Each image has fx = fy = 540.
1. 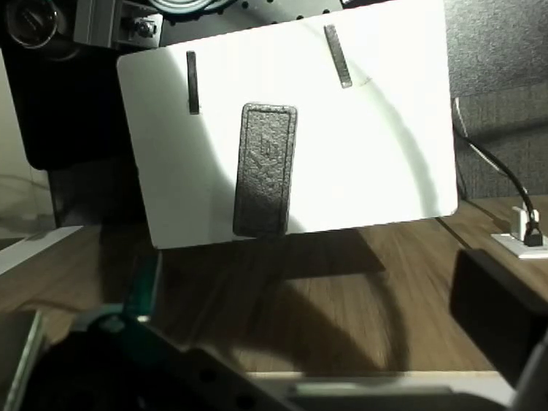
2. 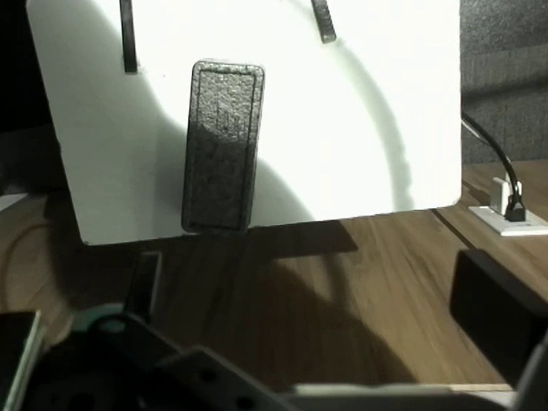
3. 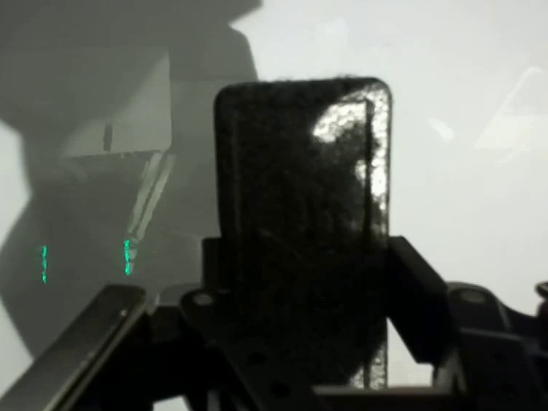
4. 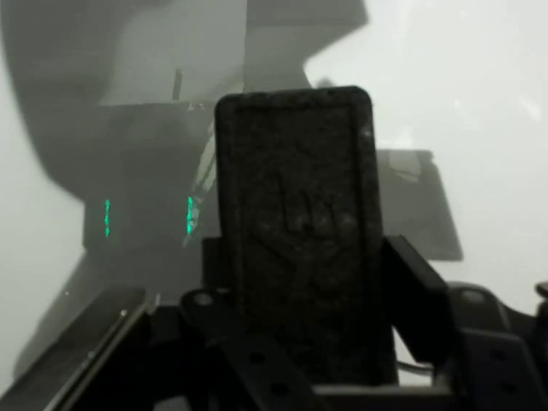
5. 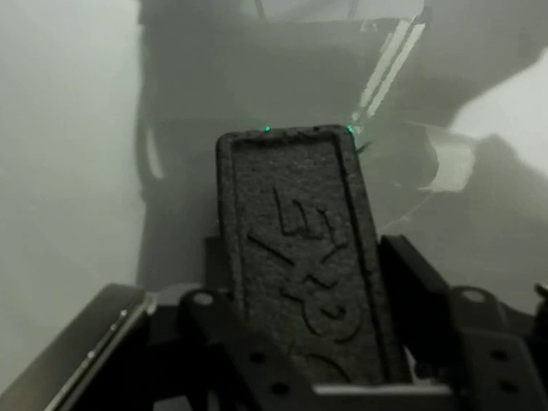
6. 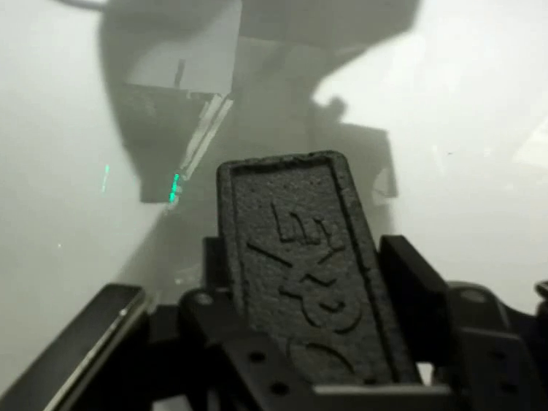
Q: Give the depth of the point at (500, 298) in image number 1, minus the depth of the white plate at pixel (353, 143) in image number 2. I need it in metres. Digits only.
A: -0.258
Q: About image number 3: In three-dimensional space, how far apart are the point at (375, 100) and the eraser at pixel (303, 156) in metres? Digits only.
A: 0.026
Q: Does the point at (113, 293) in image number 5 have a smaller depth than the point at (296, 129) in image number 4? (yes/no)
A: yes
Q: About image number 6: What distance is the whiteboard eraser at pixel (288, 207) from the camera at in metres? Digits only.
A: 0.174
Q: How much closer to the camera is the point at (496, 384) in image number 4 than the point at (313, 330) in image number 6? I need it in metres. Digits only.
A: 0.056
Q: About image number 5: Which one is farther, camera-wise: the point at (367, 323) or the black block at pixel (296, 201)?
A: black block at pixel (296, 201)
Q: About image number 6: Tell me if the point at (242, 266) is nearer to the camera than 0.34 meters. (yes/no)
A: yes
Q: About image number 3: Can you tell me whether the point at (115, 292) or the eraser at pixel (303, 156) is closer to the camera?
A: point at (115, 292)
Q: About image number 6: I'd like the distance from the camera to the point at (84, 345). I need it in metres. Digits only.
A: 0.100
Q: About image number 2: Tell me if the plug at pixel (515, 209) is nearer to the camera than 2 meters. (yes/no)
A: yes
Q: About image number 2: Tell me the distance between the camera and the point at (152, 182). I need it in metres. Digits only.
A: 0.408
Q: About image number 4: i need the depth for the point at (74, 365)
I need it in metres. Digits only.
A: 0.094
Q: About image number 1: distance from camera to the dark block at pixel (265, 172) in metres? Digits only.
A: 0.514
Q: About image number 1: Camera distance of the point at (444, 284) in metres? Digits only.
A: 0.834
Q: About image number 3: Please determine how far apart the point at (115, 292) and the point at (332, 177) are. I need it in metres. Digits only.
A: 0.074
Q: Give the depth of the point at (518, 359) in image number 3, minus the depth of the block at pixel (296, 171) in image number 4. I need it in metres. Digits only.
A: -0.056
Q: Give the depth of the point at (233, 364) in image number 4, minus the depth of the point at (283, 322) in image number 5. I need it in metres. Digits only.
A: -0.060
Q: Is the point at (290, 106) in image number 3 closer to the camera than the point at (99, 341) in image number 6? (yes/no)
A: no
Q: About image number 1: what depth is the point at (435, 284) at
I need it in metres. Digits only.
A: 0.843
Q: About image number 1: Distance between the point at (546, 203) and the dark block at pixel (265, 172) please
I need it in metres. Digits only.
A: 1.091
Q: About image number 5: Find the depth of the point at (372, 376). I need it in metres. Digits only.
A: 0.144
